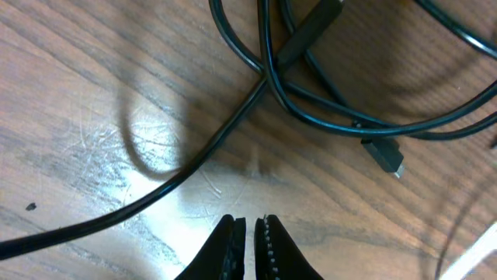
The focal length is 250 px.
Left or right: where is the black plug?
right

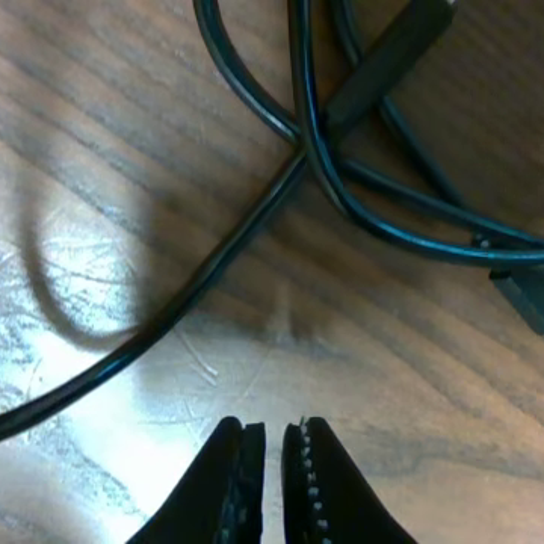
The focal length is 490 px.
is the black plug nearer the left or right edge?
right

